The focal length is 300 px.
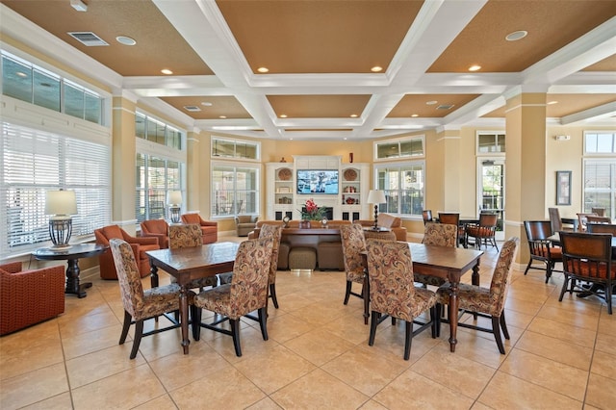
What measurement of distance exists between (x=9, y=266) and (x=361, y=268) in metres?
3.97

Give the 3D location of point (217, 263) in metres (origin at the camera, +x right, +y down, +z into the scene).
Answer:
(-0.86, 0.55, 2.80)

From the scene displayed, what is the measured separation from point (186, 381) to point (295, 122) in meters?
7.00

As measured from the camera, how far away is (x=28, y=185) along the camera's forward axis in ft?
12.8

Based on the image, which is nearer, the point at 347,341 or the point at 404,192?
the point at 347,341

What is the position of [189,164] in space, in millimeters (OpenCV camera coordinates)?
(-3437, -1183, 8562)

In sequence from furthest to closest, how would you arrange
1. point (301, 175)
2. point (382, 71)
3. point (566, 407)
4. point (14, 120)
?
point (301, 175)
point (382, 71)
point (14, 120)
point (566, 407)

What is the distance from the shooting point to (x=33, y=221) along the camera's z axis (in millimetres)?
4020

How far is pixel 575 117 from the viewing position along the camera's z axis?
768 centimetres

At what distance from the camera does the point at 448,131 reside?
8.27 metres

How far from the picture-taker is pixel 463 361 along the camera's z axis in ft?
8.21

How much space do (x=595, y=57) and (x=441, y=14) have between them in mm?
2883

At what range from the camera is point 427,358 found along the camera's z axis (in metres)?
2.55

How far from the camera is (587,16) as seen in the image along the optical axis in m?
3.47

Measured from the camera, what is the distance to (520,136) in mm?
5246

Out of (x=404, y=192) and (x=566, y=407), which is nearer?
(x=566, y=407)

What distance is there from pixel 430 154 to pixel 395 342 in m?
7.24

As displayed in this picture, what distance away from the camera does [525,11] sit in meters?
3.32

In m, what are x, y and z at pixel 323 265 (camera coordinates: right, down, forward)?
(0.29, 1.11, 5.46)

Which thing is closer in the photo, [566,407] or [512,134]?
[566,407]

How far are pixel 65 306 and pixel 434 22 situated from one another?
5.51m

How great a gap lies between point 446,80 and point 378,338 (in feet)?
14.6

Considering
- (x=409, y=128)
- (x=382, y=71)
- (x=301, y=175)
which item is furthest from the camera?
(x=301, y=175)
